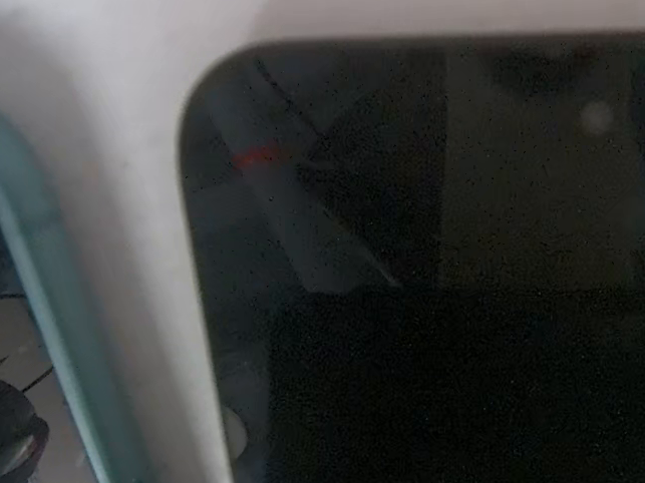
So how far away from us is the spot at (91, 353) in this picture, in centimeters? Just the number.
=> 9.4
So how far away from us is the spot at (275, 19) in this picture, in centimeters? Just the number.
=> 7.6
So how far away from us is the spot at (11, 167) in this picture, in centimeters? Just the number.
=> 8.7
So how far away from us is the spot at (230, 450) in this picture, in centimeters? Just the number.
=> 8.3
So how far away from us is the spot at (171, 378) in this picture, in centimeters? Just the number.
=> 9.4
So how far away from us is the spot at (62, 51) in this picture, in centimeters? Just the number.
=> 8.3
